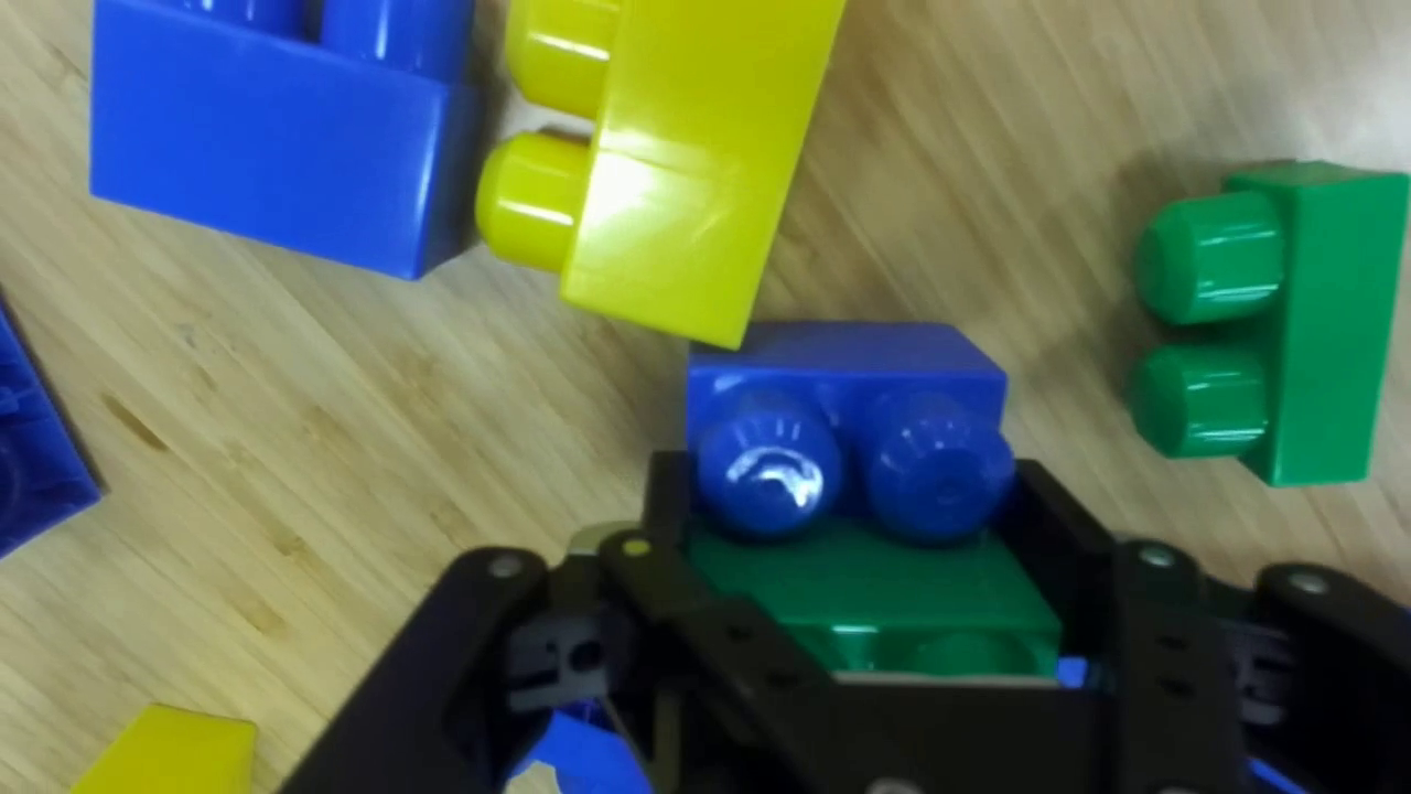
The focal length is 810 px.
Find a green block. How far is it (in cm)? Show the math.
Location: (1271, 257)
Edges: (1240, 458), (1283, 164)
Size in the image = √((1283 - 1240)² + (458 - 164)²) = 297 px
True size ≈ 6.1 cm
Distance = focal length × true size / size in the image = 810 × 6.1 / 297 = 16.6 cm
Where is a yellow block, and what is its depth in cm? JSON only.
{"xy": [183, 751], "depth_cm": 22.3}
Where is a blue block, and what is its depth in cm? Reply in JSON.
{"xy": [281, 139], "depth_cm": 14.6}
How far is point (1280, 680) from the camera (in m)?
0.12
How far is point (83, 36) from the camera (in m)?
0.17
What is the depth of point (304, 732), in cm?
23.8
